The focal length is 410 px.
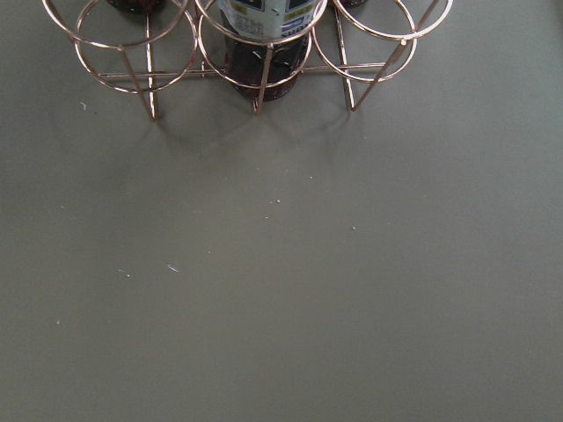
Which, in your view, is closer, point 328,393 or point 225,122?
point 328,393

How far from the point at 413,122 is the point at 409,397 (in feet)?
0.81

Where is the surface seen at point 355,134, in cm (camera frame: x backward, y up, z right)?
(-37.7, 7.3, 6.8)

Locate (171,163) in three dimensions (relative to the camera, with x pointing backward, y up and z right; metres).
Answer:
(-0.351, 0.043, -0.094)

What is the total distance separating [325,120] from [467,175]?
0.472 ft

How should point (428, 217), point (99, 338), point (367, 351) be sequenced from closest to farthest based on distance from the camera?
point (99, 338) → point (367, 351) → point (428, 217)

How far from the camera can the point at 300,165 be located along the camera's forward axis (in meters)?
0.36

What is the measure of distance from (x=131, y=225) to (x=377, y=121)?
23.8cm

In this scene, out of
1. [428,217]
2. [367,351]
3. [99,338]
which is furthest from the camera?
[428,217]

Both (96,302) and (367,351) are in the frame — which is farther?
(367,351)

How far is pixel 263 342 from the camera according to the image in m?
0.34

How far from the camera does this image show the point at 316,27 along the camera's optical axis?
1.279ft

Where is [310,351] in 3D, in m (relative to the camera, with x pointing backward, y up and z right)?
(-0.340, -0.115, 0.023)

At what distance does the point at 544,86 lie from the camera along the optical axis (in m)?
0.41

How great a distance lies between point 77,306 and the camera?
1.060ft

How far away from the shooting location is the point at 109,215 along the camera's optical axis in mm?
337

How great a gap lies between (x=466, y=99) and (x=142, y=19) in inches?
12.36

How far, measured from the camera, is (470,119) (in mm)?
395

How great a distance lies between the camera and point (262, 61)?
29.4 cm

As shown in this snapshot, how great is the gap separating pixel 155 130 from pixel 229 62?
0.288 ft

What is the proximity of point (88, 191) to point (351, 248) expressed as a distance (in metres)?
0.23

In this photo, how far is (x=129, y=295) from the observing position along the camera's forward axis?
0.33 metres
